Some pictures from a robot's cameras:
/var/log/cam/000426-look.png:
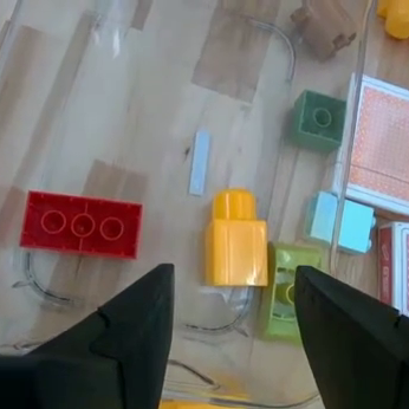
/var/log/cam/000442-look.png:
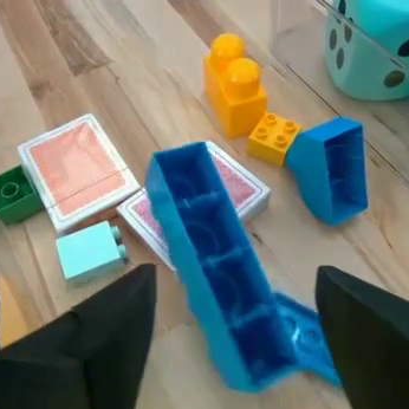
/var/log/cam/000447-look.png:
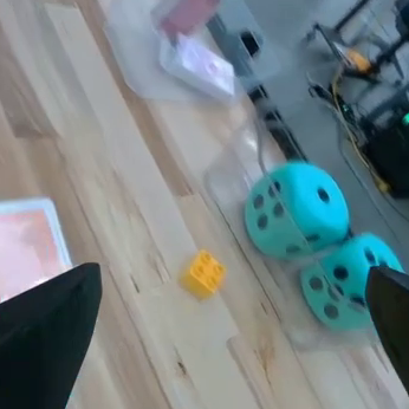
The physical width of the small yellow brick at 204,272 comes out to 3.5 centimetres.
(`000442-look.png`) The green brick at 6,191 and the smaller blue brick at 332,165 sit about 24.0 centimetres from each other.
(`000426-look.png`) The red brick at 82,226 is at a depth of 21.6 centimetres.
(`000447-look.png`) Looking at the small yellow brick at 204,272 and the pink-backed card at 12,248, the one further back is the small yellow brick.
